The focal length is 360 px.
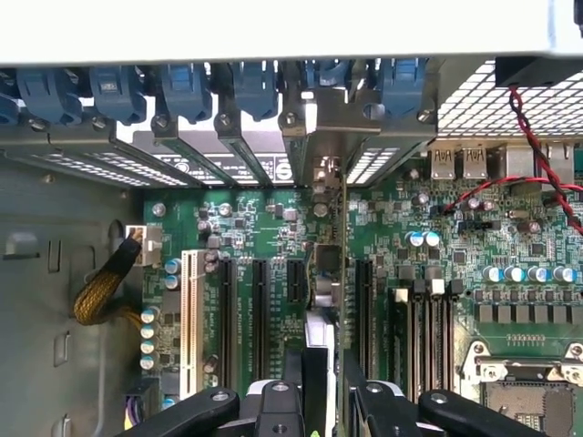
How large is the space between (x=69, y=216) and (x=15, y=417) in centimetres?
8.4

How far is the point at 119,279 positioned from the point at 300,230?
104mm

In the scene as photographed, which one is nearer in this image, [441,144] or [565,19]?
[565,19]

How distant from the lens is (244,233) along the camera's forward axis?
0.221 metres

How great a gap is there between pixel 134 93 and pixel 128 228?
0.376ft

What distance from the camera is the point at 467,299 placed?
213 mm

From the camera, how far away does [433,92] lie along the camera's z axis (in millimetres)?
111

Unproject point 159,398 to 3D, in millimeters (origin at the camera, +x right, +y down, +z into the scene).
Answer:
(-80, 107, 216)

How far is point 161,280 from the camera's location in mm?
222

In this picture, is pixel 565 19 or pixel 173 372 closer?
pixel 565 19

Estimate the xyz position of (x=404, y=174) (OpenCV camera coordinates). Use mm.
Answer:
(67, -29, 213)

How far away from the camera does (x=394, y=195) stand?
0.714ft

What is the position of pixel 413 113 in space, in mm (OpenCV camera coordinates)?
(38, -34, 112)

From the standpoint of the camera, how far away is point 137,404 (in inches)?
7.61

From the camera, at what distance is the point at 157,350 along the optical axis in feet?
0.716

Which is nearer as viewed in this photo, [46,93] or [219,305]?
[46,93]

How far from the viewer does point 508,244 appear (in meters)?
0.213

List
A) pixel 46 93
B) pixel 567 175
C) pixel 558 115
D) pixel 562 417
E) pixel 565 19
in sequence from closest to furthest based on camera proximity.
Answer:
pixel 565 19, pixel 46 93, pixel 558 115, pixel 567 175, pixel 562 417

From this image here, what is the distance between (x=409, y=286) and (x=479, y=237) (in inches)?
2.05

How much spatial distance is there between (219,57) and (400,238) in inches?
6.77

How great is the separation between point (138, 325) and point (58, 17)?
0.625 feet

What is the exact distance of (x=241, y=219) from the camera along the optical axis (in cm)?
22.1

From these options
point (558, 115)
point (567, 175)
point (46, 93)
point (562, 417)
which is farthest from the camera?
point (562, 417)
